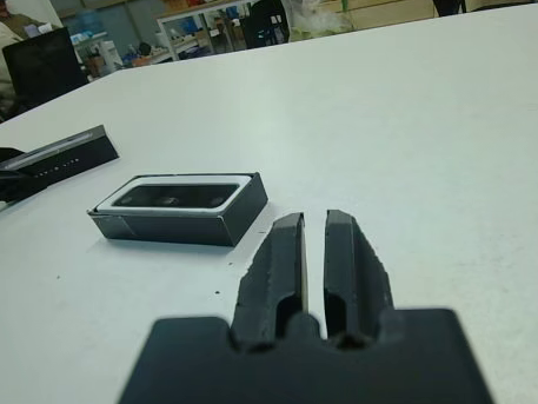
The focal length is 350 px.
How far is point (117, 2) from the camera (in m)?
3.806
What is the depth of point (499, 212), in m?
0.178
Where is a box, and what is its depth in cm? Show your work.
Location: (155, 206)
Endpoints: (88, 211), (261, 209)
Size in the image = √((261 - 88)² + (211 - 209)²) = 173 px
Physical size ≈ 11.4 cm
Depth = focal length · physical size / size in the image = 350 · 11.4 / 173 = 23.1 cm
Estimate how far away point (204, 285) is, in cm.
18.2
